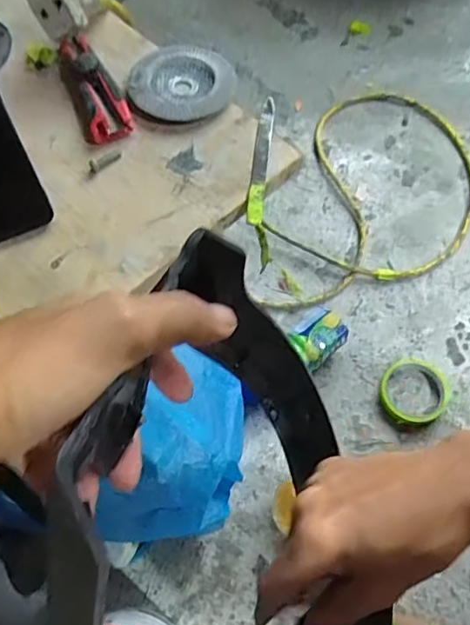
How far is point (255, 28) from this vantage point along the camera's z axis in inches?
43.22

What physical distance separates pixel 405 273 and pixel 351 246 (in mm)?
93

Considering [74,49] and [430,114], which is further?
[430,114]

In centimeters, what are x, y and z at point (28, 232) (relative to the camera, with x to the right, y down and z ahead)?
(-16.2, -6.3, 42.0)

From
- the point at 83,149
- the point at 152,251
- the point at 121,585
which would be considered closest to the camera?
the point at 152,251

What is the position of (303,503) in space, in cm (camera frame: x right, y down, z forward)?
(3.7, 10.4, 28.4)

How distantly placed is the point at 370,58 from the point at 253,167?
2.433 feet

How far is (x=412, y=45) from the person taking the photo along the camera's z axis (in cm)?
105.4

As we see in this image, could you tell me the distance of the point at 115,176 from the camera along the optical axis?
17.63 inches

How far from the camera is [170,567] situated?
66.0cm

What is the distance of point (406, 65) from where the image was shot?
1.019 meters

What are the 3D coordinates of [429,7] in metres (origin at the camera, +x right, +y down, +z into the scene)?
(0.393, -0.617, 1.108)

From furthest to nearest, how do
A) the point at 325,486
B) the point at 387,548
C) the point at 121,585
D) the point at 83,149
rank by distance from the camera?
the point at 121,585 > the point at 83,149 > the point at 325,486 > the point at 387,548

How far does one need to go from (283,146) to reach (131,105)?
0.446ft

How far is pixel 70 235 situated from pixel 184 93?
17.3 centimetres

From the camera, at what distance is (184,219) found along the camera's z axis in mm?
428

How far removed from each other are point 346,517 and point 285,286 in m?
0.581

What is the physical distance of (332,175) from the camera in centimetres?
91.9

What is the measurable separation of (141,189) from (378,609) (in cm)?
34.4

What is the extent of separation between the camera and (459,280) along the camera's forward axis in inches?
31.95

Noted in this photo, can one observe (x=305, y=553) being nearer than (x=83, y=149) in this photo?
Yes

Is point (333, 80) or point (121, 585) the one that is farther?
point (333, 80)

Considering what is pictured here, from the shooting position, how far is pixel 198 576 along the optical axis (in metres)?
0.649
